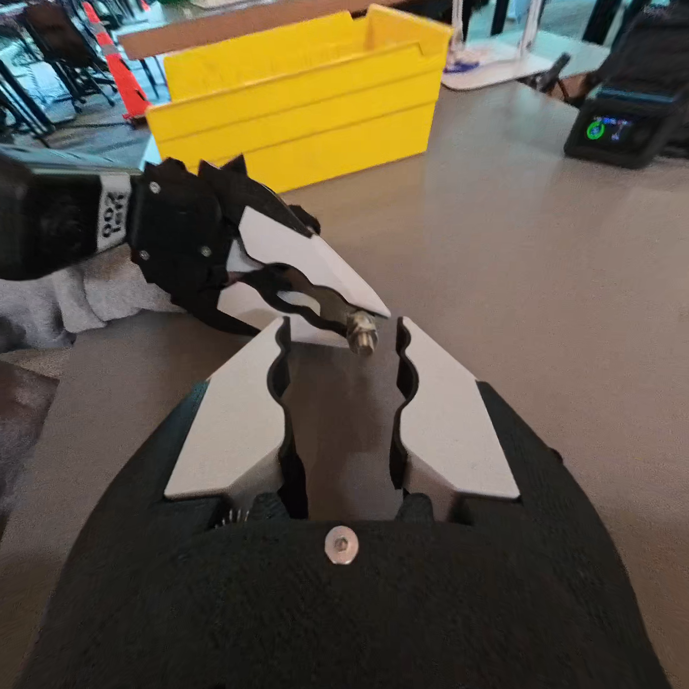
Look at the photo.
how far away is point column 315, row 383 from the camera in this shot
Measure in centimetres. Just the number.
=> 19.2
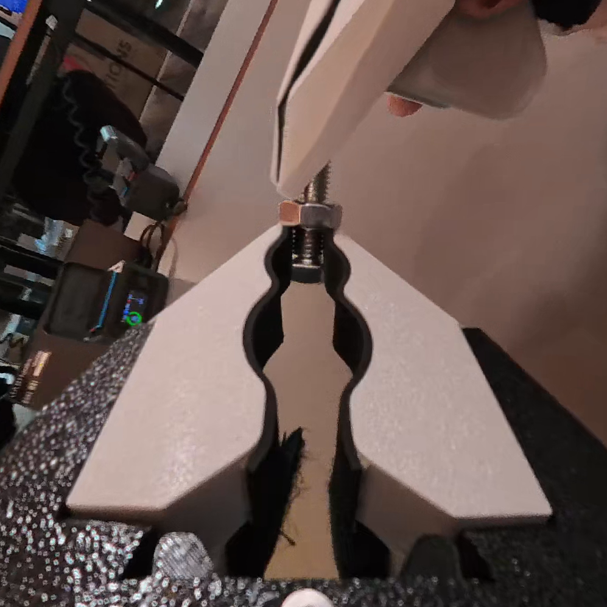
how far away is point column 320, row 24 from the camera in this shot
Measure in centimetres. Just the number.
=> 13.1
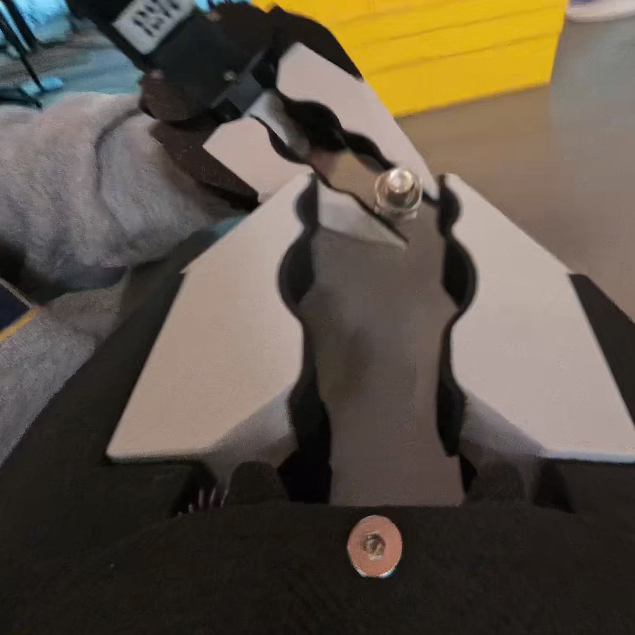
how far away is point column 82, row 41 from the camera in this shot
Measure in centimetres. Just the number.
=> 345.5
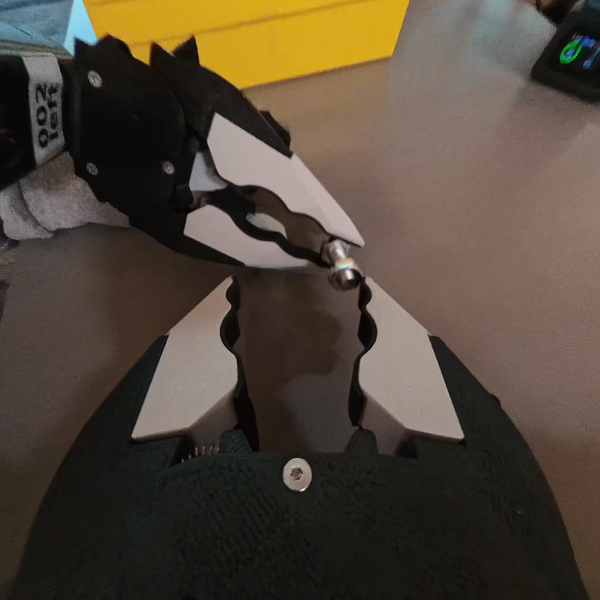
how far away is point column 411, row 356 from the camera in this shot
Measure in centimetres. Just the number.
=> 8.2
